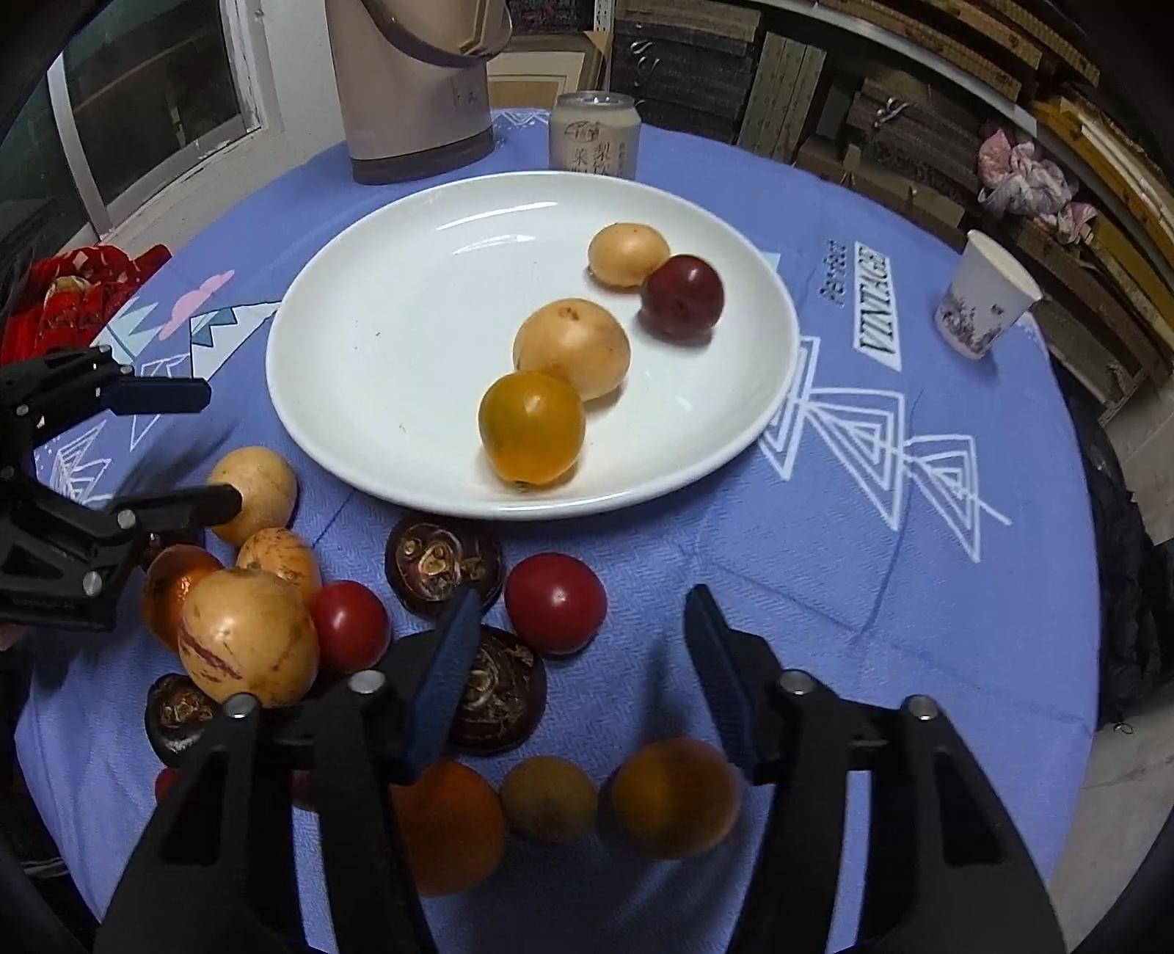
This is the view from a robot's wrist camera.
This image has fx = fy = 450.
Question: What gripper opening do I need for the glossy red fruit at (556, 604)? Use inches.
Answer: 1.2 in

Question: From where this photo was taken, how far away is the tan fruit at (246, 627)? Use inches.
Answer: 3.4 in

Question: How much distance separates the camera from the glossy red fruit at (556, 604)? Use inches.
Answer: 5.0 in

